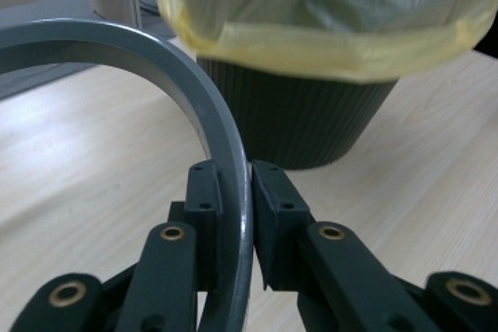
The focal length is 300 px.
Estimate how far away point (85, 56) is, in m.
0.17
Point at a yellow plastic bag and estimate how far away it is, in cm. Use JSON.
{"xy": [364, 40], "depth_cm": 18.8}
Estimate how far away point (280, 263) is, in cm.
8.0
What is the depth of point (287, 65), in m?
0.19
